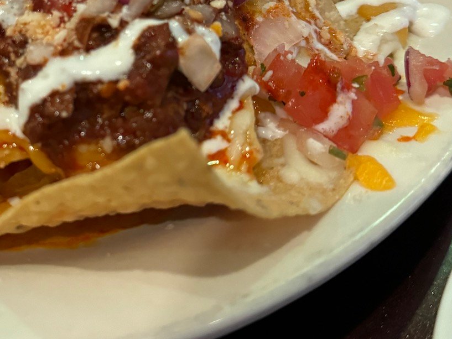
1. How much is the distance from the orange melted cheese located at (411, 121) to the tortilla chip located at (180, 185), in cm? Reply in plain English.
That's roughly 8.0 cm.
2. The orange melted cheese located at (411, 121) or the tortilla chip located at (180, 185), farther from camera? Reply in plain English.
The orange melted cheese, it's more distant.
